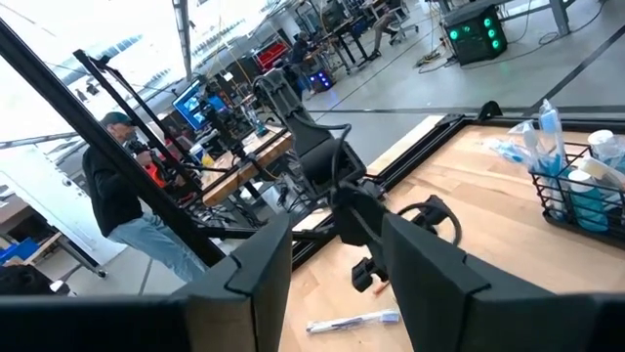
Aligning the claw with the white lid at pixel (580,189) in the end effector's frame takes 13.1 inches to the right and 4.1 inches down.
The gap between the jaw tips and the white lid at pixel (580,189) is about 17.4 inches.
